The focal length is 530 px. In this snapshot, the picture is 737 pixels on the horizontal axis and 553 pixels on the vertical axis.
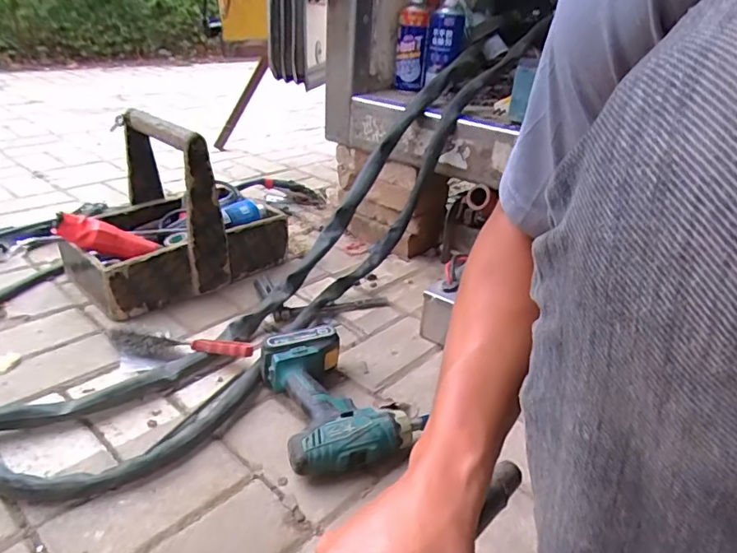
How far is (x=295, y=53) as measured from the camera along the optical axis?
3.789 feet

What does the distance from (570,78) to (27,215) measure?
1229mm

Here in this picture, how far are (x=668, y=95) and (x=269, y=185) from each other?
118.7 centimetres

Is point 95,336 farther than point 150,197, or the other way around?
point 150,197

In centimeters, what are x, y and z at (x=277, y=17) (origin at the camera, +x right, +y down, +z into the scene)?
(-18.6, -53.0, 108.9)

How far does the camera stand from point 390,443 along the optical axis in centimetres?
61.0

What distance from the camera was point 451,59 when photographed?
1012 mm

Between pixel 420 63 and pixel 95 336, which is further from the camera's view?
pixel 420 63

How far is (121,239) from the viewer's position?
2.849 ft

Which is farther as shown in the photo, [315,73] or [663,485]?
[315,73]

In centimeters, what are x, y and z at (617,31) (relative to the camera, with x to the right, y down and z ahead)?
(9.9, -9.7, 21.1)

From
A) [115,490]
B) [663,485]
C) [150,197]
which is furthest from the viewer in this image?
[150,197]

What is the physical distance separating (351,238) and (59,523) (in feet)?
2.492

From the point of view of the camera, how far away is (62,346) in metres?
0.776

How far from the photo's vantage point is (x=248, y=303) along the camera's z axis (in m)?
0.919

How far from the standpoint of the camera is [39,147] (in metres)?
1.542

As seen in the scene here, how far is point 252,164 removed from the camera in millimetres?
1515

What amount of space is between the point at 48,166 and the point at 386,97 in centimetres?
98.8

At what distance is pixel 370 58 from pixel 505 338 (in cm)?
86.3

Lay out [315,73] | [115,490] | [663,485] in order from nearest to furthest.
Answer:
[663,485] < [115,490] < [315,73]

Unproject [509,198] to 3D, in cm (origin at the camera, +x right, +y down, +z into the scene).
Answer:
(9.3, -5.1, 35.2)

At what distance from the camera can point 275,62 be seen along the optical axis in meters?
1.122

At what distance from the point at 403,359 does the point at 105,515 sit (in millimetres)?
427
